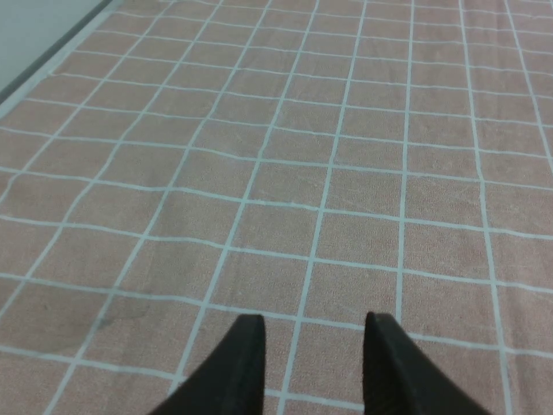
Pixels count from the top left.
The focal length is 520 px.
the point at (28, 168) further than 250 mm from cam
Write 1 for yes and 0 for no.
1

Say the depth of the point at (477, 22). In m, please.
0.499

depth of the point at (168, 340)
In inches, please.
9.6

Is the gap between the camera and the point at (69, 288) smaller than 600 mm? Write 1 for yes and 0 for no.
1

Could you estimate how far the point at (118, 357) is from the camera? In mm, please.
238

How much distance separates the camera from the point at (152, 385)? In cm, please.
22.8

